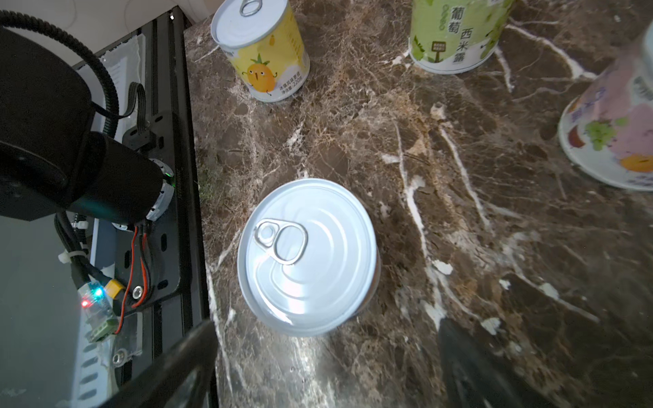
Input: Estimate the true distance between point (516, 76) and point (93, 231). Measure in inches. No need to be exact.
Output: Roughly 17 in.
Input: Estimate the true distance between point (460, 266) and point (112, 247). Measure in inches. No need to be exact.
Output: Roughly 13 in.
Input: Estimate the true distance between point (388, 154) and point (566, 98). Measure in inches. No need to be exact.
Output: Roughly 5 in.
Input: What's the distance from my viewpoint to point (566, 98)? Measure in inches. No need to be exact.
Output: The camera is 7 in from point (566, 98).
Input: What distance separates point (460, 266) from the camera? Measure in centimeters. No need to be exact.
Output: Roughly 15 cm from the viewpoint.
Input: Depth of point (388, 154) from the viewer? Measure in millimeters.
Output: 191 mm from the camera.
